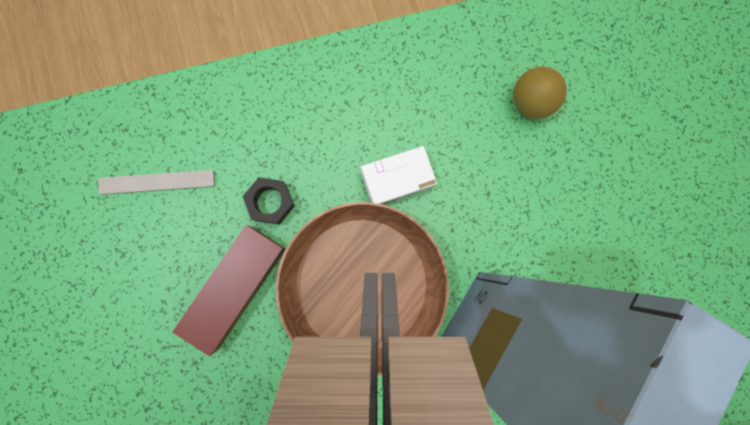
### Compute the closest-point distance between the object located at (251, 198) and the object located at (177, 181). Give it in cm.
2.7

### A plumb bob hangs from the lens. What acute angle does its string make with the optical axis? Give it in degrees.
7

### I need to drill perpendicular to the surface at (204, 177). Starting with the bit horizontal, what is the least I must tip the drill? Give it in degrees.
90

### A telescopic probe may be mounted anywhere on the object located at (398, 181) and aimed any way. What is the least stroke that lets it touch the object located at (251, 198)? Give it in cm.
5.7

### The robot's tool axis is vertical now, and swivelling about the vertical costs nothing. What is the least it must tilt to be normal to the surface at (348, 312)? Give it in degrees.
0

